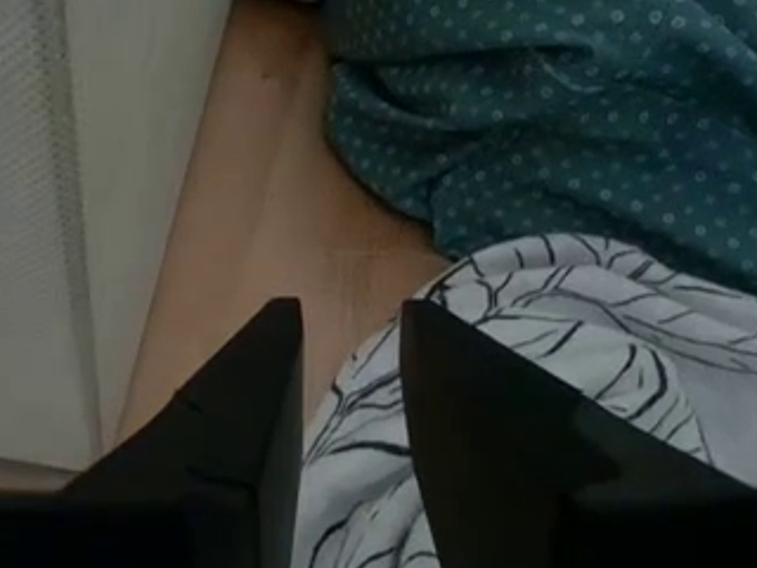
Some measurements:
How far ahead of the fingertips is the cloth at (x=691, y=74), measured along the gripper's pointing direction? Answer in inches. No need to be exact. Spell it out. Five inches.
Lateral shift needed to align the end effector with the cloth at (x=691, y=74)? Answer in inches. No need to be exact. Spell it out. Right by four inches.
